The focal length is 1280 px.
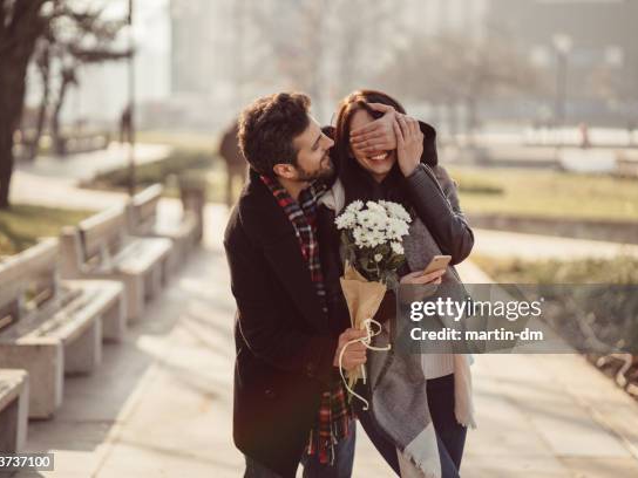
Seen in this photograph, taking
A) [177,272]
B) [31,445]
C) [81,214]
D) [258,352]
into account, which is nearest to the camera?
[258,352]

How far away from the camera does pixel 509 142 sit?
61.6 meters

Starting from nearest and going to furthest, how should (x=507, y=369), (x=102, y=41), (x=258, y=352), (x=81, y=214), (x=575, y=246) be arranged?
(x=258, y=352)
(x=507, y=369)
(x=575, y=246)
(x=81, y=214)
(x=102, y=41)

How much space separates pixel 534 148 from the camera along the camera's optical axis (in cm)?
5238

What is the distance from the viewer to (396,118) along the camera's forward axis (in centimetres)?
356

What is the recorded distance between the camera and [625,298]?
942 centimetres

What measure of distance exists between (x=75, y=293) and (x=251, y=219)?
5.27m

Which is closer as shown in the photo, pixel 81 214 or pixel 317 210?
pixel 317 210

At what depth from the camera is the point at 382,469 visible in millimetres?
5829

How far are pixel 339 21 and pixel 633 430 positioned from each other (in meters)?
74.3

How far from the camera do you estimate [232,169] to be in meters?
19.5

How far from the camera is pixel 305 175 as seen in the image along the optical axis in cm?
355

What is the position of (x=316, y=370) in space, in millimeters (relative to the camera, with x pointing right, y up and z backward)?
(-8, -370, -3590)

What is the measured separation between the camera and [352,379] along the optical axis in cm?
363

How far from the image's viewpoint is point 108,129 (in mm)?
77507

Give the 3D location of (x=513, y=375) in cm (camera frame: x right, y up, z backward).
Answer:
(124, -87, -818)

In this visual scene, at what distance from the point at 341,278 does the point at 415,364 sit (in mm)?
362

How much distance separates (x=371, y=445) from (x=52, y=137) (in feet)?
126

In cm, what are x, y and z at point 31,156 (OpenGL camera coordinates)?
(-849, 244, -3787)

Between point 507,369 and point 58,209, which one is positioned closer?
point 507,369

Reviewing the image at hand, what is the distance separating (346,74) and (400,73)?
20.5ft

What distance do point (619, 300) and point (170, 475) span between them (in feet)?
15.3

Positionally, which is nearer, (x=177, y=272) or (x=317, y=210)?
(x=317, y=210)
